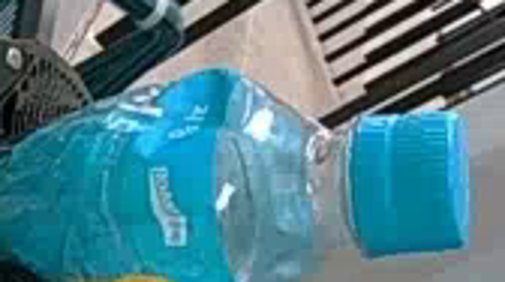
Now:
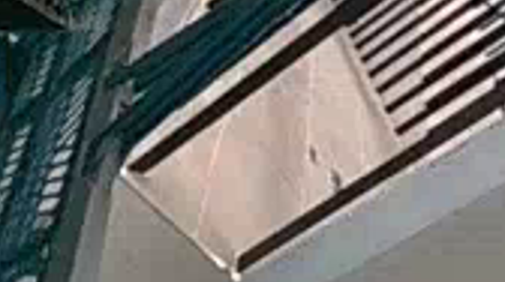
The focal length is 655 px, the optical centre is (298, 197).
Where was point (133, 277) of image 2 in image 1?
hidden
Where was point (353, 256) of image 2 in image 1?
hidden
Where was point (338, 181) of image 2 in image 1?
hidden
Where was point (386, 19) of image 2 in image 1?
out of view
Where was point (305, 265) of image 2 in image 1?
hidden
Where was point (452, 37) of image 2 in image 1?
out of view
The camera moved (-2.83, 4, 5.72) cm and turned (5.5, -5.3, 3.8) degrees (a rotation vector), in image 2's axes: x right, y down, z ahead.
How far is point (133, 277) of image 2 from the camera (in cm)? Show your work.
In image 1: hidden, so can't triangulate
Depth by eye ≈ 118.4 cm
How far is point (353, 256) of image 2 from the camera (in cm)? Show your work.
In image 1: hidden, so can't triangulate
Depth by eye ≈ 24.0 cm
